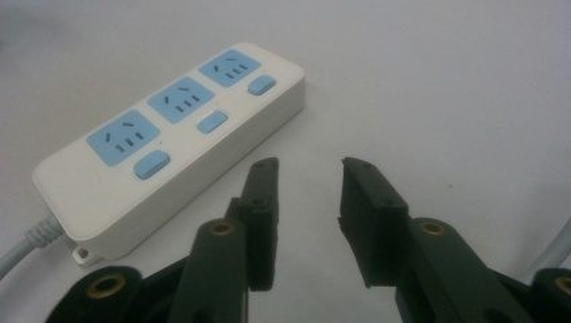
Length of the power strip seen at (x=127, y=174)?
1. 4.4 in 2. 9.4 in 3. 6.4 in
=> 3. 6.4 in
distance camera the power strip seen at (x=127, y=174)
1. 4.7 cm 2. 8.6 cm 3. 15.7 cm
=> 3. 15.7 cm
